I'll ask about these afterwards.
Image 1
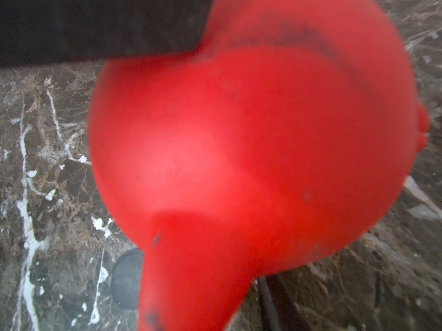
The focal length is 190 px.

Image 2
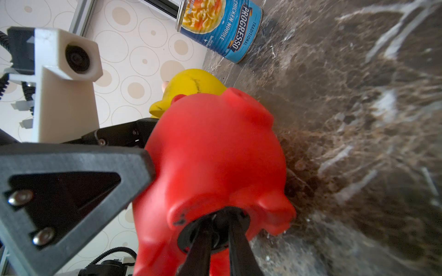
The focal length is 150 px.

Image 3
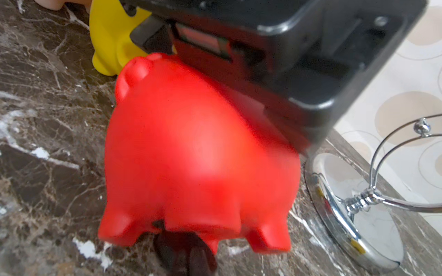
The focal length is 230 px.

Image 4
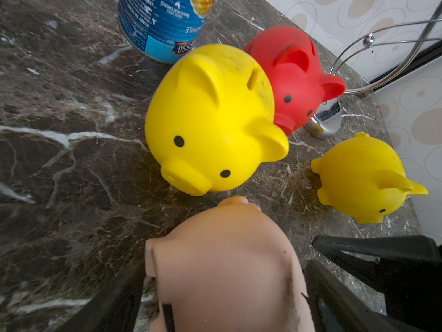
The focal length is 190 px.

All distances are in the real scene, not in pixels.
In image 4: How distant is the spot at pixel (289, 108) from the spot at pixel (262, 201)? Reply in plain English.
Roughly 109 mm.
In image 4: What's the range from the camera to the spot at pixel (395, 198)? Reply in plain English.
The depth is 231 mm.
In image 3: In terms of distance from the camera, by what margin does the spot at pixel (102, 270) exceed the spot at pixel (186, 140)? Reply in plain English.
That's about 40 mm.
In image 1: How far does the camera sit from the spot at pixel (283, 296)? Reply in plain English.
Depth: 68 mm.
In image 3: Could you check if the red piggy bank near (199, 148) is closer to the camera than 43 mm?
No
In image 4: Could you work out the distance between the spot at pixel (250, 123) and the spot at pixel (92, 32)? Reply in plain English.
approx 187 mm
